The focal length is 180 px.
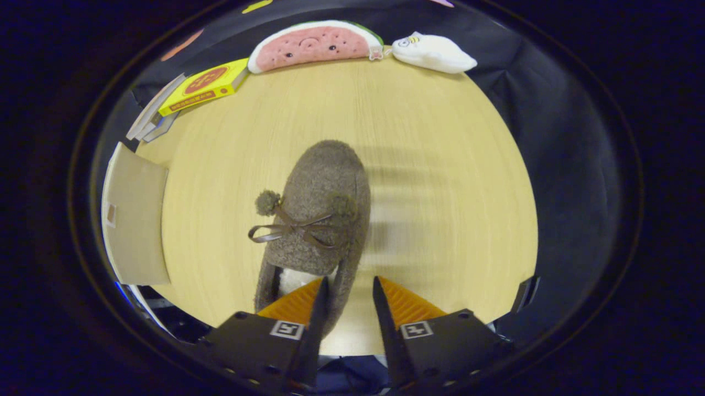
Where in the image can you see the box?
(135, 219)

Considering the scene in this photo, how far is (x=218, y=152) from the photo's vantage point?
0.672 ft

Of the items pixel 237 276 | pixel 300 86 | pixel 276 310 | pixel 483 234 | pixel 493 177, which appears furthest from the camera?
pixel 300 86

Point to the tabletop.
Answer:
(440, 138)

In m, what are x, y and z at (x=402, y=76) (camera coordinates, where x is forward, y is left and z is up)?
(0.267, -0.093, 0.295)

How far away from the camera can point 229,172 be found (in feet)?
0.64

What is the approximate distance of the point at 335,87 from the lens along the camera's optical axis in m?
0.25

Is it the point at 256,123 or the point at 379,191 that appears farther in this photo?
the point at 256,123

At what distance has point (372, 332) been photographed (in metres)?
0.15

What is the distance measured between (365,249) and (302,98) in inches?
10.96

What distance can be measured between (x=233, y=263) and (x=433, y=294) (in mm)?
239

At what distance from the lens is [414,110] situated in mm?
234

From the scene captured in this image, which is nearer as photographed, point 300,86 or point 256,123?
point 256,123

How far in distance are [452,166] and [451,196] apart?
4.8 centimetres

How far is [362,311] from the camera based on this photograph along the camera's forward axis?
0.513 feet

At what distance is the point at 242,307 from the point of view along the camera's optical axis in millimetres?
145

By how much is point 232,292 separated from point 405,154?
299mm

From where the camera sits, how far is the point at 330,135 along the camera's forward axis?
21.3 cm

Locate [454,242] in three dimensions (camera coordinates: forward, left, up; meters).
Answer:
(0.179, -0.112, -0.056)
